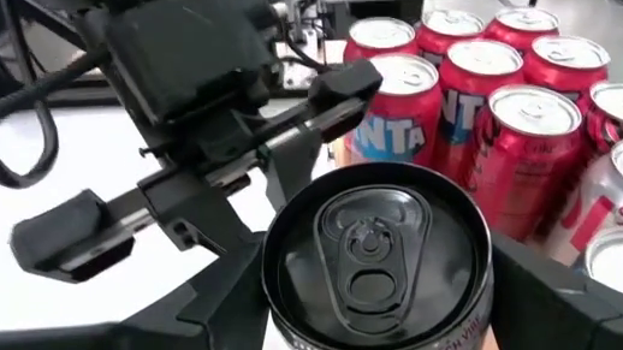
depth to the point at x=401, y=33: 0.323 metres.
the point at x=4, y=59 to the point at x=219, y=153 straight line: 0.568 metres.
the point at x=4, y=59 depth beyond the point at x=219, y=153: 0.393 metres.
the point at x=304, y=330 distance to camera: 0.083 metres.
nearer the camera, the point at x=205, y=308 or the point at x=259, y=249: The point at x=205, y=308.
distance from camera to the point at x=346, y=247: 0.092 metres.
